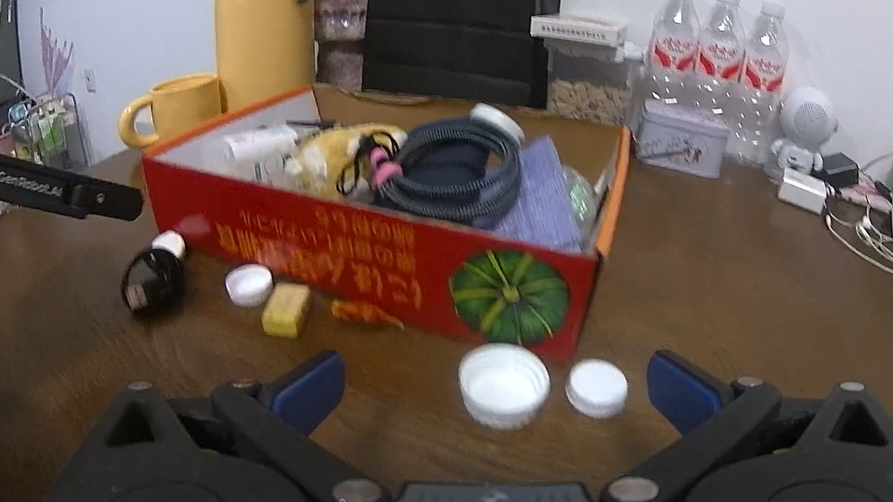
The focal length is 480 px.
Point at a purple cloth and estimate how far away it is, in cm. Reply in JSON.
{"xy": [539, 219], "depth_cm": 27.8}
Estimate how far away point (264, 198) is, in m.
0.244
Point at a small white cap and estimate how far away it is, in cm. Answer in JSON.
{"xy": [596, 385], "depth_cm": 21.9}
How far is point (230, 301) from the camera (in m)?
0.258
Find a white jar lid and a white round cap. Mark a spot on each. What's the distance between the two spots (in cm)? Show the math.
White jar lid: pixel (173, 242), depth ~ 28.2 cm
White round cap: pixel (504, 383), depth ~ 20.8 cm
Gap across the image ~ 24.4 cm
Depth gap = 28.2 - 20.8 = 7.4 cm
Distance = sqrt(gap across the image**2 + depth gap**2) = sqrt(24.4**2 + 7.4**2) = 25.5 cm
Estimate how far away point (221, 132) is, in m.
0.349
